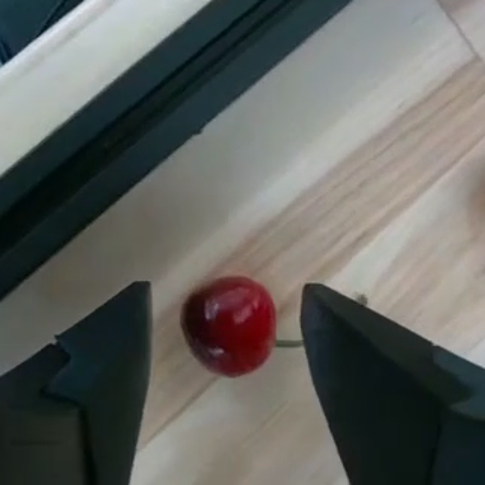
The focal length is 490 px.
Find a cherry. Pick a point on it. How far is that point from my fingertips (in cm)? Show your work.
Where the fingertips would meet: at (229, 303), depth ~ 11.0 cm
Cherry: at (228, 324), depth ~ 11.7 cm
Forward = object depth - fingertip depth = 11.7 - 11.0 = 0.7 cm
Right of the fingertips ~ 0.1 cm
Down from the fingertips ~ 0.6 cm
Straight-line distance = sqrt(forward**2 + right**2 + down**2) = sqrt(0.7**2 + 0.1**2 + 0.6**2) = 0.9 cm
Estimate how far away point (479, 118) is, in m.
0.137
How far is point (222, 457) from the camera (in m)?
0.132
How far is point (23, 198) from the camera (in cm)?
10.5
